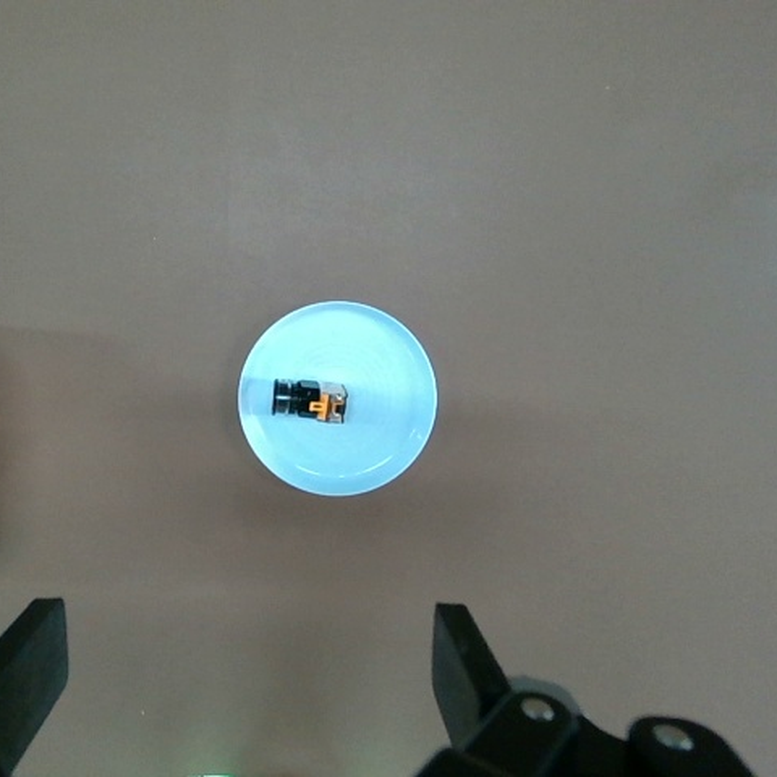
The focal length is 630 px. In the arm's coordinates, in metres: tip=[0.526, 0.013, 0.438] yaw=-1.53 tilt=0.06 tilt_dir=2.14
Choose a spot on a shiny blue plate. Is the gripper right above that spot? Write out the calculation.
Shiny blue plate: pixel (348, 343)
Where the gripper would land: (302, 391)
Offset right in the picture ~ 0.044 m
Offset up in the picture ~ 0.040 m
Picture right, in the arm's axes = (cos(yaw), sin(yaw)) = (cos(-1.53), sin(-1.53)) = (0.041, -0.999)
Picture up, in the arm's axes = (-sin(yaw), cos(yaw)) = (0.999, 0.041)
Move = offset right * picture right + offset up * picture up = 0.044 * (0.041, -0.999) + 0.040 * (0.999, 0.041) = (0.042, -0.042) m
Goal = tip + move = (0.526, 0.013) + (0.042, -0.042) = (0.568, -0.029) m
Length of the move = sqrt(0.042**2 + (-0.042)**2) = 0.059 m
Lined up (within 0.02 m)? 0.059 >= 0.02, so no
